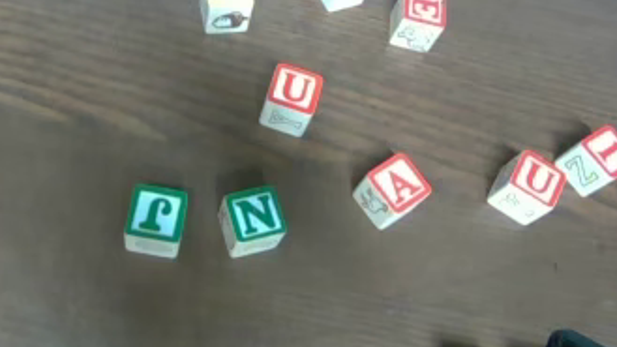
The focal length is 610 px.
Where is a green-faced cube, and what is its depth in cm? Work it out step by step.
Location: (154, 224)
Opposite edges: (149, 254), (162, 188)
Apparent size = √((162 - 149)² + (254 - 188)²) = 67 px
Real size ≈ 3.8 cm
Distance = focal length × real size / apparent size = 610 × 3.8 / 67 = 34.6 cm
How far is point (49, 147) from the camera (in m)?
0.371
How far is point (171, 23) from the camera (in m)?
0.422
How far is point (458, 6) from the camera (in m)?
0.465
